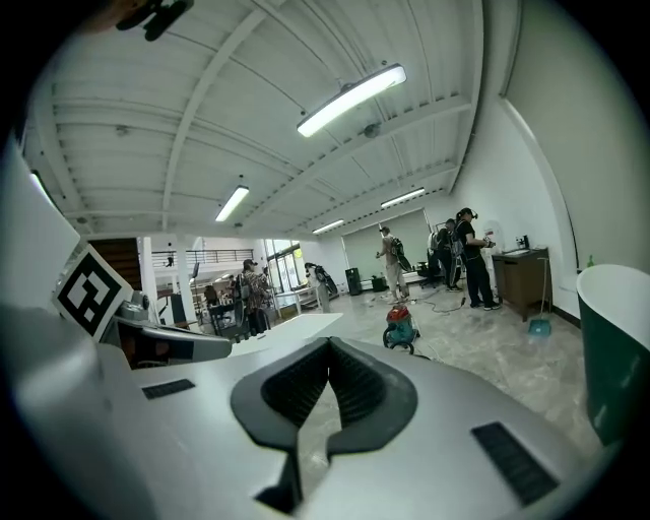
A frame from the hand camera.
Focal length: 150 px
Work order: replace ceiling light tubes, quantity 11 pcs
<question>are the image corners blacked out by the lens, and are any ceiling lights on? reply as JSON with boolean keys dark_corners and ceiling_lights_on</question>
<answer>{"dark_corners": true, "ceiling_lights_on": true}</answer>
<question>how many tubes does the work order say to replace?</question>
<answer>The work order says to replace 11 pcs.</answer>
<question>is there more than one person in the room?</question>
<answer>Yes, several people are standing around the room.</answer>
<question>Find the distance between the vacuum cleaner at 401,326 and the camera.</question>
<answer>1.73 m</answer>
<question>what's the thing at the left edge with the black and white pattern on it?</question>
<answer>a square fiducial-style marker</answer>
